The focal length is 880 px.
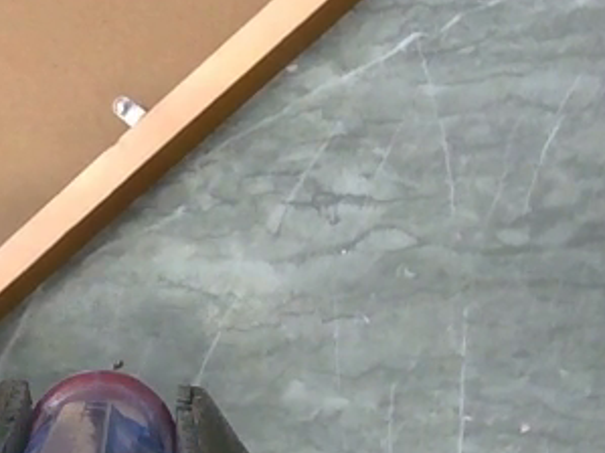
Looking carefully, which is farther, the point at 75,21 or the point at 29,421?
the point at 75,21

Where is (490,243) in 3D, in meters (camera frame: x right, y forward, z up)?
(0.062, 0.317, -0.006)

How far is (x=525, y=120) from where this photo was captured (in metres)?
0.323

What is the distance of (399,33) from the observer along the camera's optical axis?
1.106ft

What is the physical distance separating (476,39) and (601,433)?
0.141 m

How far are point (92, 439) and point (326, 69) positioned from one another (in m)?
0.249

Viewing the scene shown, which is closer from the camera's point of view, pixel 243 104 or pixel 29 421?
pixel 29 421

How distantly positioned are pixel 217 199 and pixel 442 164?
0.082m

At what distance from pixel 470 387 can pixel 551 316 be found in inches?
1.38

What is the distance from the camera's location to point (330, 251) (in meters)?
0.325

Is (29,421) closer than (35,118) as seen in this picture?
Yes

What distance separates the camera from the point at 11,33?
0.355 m

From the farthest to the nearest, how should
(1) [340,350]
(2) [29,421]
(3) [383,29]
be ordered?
(3) [383,29], (1) [340,350], (2) [29,421]

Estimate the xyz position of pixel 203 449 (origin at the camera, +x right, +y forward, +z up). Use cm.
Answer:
(-1.2, 10.6, -2.7)

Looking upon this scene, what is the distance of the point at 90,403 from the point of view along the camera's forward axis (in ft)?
0.415

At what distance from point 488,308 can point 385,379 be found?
42mm

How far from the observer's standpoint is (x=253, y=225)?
1.089ft

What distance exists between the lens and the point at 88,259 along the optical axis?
34.0 cm

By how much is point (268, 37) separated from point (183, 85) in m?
0.035

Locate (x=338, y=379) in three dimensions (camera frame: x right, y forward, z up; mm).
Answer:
(12, 316, -54)

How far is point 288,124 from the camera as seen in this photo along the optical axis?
338 millimetres

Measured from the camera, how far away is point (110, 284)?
0.337 meters

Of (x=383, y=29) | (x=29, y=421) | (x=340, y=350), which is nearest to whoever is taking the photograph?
(x=29, y=421)
